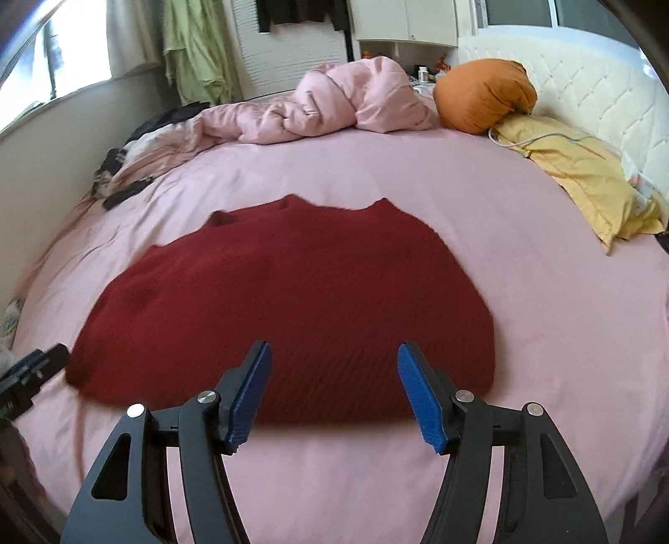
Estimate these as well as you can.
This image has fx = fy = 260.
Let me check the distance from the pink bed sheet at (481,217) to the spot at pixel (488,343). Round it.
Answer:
The distance from the pink bed sheet at (481,217) to the spot at pixel (488,343) is 0.23 meters.
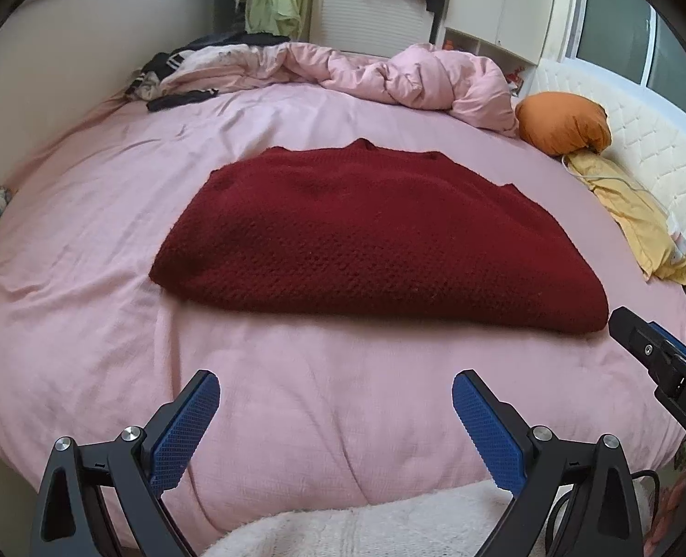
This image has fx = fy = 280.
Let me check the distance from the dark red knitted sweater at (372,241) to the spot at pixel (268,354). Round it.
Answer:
The distance from the dark red knitted sweater at (372,241) to the spot at pixel (268,354) is 0.13 meters.
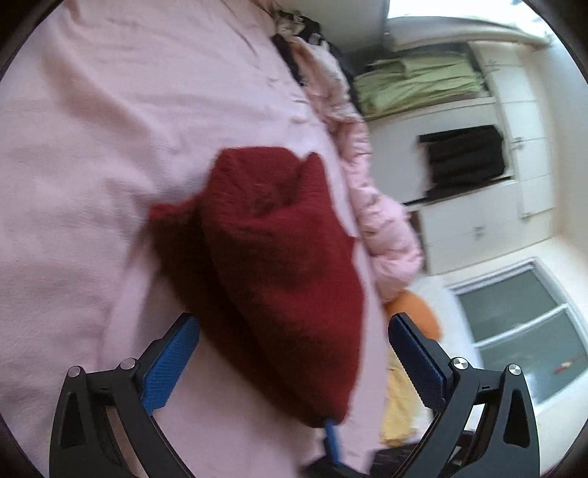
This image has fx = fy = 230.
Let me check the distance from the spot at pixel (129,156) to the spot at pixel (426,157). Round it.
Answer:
The distance from the spot at pixel (129,156) to the spot at pixel (426,157) is 1.74 meters.
